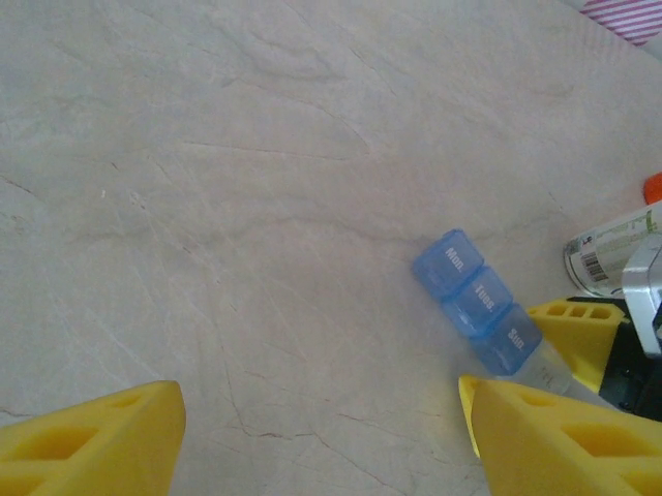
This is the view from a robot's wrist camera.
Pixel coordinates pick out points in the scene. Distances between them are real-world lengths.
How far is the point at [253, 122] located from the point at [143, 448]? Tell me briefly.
roughly 8.3 in

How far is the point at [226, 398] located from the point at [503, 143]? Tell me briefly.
roughly 11.0 in

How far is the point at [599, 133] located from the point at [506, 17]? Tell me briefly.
roughly 5.6 in

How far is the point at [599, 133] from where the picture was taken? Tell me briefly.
Looks like 14.7 in.

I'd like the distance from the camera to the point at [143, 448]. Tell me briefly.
Roughly 3.0 in from the viewpoint.

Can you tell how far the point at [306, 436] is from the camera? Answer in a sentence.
The camera is 8.0 in from the point at [306, 436].

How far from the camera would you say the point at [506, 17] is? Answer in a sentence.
The depth is 15.1 in.

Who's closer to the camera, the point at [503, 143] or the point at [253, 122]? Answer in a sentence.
The point at [253, 122] is nearer.

